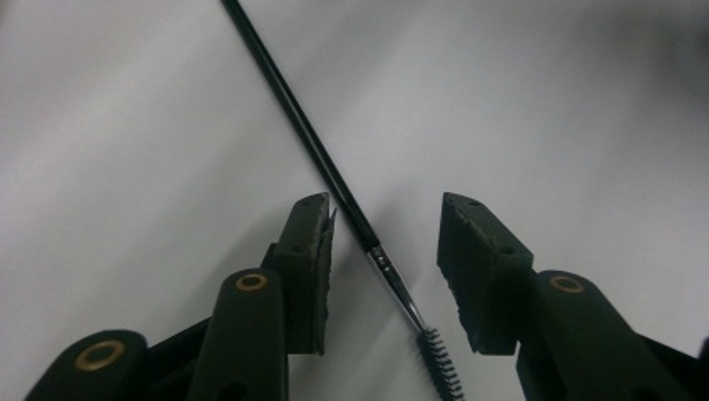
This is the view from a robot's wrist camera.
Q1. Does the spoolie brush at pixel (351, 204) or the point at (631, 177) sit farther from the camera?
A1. The point at (631, 177) sits farther back.

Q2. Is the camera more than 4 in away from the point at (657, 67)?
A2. yep

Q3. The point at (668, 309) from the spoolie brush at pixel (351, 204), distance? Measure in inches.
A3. Approximately 4.8 in.

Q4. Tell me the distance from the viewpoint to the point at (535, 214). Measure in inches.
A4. Approximately 5.2 in.

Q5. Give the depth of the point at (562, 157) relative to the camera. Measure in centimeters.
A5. About 14.1 cm from the camera.

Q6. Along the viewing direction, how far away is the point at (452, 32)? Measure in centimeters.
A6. Roughly 14.8 cm.

